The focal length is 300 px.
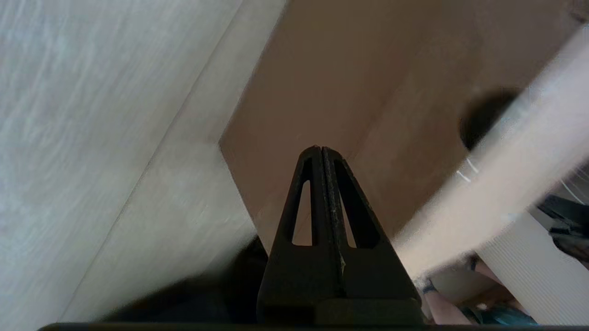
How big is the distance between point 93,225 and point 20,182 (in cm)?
8.7

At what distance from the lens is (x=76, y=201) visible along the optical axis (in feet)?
0.874

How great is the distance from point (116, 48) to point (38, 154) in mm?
101

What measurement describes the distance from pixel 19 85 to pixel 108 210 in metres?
0.148

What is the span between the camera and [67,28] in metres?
0.171

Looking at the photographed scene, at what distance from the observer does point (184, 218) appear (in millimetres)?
371

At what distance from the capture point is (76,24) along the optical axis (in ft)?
0.562

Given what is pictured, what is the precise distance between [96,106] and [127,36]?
5.8cm

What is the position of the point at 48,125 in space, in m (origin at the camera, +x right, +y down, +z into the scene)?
(-0.168, -0.030, 0.205)

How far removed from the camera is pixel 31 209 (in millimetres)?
248

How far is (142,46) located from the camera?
0.651ft

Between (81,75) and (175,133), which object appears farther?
(175,133)

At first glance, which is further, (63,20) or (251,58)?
(251,58)

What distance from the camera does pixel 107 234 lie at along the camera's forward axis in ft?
1.047

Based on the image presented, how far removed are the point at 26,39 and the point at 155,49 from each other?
0.219 feet

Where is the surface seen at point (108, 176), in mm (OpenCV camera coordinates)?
(-162, 7, 264)

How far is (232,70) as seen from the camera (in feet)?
0.802

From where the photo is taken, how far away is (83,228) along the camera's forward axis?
29.5cm

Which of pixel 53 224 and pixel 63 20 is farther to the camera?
pixel 53 224

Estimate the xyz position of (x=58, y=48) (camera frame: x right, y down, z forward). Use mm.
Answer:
(-137, -71, 175)

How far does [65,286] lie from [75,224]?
0.395 ft
